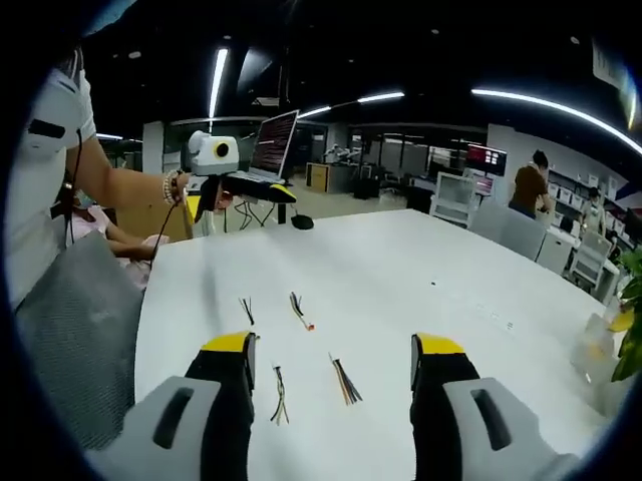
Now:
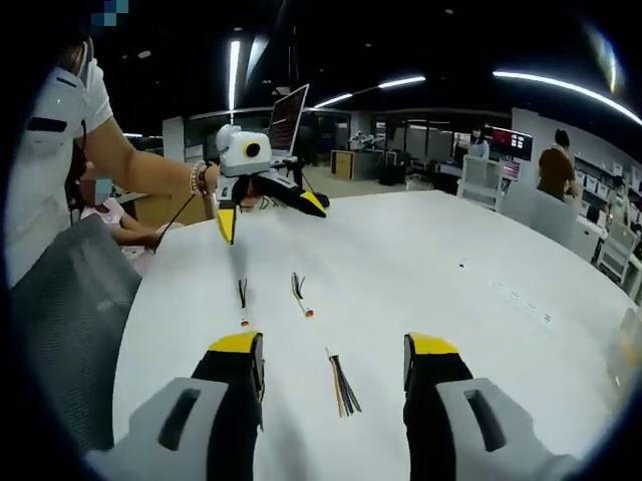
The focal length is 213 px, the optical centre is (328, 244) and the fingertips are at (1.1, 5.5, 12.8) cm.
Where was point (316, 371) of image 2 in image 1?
[321, 373]
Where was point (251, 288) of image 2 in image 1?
[254, 305]
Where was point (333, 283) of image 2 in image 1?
[326, 299]
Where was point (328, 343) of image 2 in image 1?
[330, 349]
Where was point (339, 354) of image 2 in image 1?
[340, 358]
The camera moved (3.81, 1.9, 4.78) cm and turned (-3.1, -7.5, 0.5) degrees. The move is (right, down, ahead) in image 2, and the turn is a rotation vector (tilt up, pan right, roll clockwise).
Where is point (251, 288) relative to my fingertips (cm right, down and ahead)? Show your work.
Same point in image 1: (254, 305)
Lens distortion: small
Corrected for the turn = (254, 305) rotated by (3.1, 7.5, -0.5) degrees = (285, 291)
Shift in x = 285 - 251 = 34 px
Pixels from centre = 285 - 328 = -43 px
Depth = (focal length * move right - pixels from centre * move ahead) / shift = (213 * 3.81 - (-43) * 4.78) / 34 = (811.53 - (-205.54)) / 34 = 1017.07 / 34 = 29.9 cm
Right of the camera ≈ -11.6 cm
Down from the camera ≈ 6.6 cm
From the fingertips = (right, down, depth) - fingertips = (-11.6, 6.6, 29.9) - (1.1, 5.5, 12.8) = (-12.7, 1.1, 17.1) cm
Between the fingers? no
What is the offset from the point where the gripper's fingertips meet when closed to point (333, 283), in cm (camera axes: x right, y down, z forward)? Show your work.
Same point in image 1: (326, 299)
Lens distortion: small
Corrected for the turn = (326, 299) rotated by (3.1, 7.5, -0.5) degrees = (354, 287)
Shift in x = 354 - 333 = 21 px
Pixels from centre = 354 - 328 = 26 px
Depth = (focal length * move right - pixels from centre * move ahead) / shift = (213 * 3.81 - 26 * 4.78) / 21 = (811.53 - 124.28) / 21 = 687.25 / 21 = 32.7 cm
Right of the camera = (x - centre x) * depth / focal length = (333 - 328) * 32.7 / 213 = 0.8 cm
Down from the camera = (y - centre y) * depth / focal length = (283 - 244) * 32.7 / 213 = 6.0 cm
From the fingertips = (right, down, depth) - fingertips = (0.8, 6.0, 32.7) - (1.1, 5.5, 12.8) = (-0.3, 0.5, 19.9) cm
Between the fingers? no
